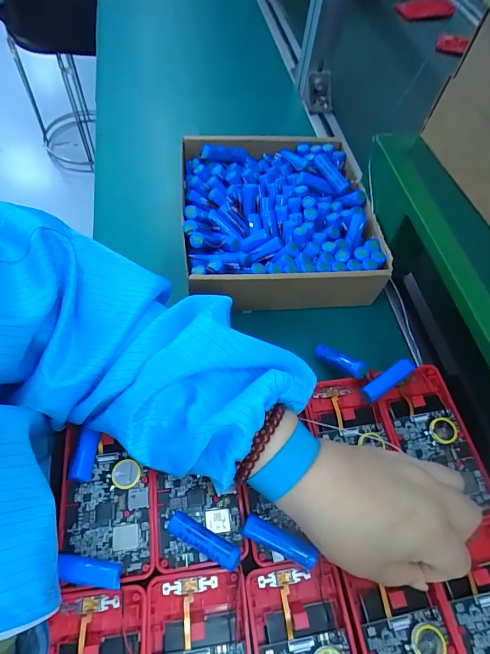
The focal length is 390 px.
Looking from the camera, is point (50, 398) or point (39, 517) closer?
point (39, 517)

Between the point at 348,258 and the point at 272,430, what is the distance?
200 millimetres

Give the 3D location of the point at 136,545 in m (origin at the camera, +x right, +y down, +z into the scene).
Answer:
(-0.073, 0.147, 0.261)

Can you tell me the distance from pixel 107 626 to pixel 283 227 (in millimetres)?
344

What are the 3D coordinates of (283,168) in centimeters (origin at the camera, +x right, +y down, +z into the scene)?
(4.2, -17.7, 43.2)

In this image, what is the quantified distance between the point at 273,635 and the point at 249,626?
0.02m

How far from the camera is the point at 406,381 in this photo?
34.3 centimetres

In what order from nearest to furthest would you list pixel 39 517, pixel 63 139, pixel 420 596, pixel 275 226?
pixel 39 517 < pixel 420 596 < pixel 275 226 < pixel 63 139

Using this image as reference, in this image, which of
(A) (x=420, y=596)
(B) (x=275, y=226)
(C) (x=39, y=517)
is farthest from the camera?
(B) (x=275, y=226)

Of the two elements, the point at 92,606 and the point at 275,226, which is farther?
the point at 275,226

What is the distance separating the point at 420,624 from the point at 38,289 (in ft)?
1.03

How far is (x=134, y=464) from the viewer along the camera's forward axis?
0.931 ft

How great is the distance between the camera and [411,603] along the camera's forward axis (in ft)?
0.85

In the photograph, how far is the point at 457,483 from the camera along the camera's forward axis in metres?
0.26

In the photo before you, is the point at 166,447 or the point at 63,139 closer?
the point at 166,447

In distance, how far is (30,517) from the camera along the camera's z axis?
19.1cm

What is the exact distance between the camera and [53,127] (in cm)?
155.3

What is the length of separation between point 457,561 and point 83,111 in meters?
1.73

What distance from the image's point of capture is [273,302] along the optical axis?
1.219 feet

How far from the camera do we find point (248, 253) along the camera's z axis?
389 millimetres

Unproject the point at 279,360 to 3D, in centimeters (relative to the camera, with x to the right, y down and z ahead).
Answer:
(2.3, 2.2, 25.4)

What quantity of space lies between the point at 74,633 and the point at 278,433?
17.5 cm

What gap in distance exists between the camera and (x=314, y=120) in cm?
58.5
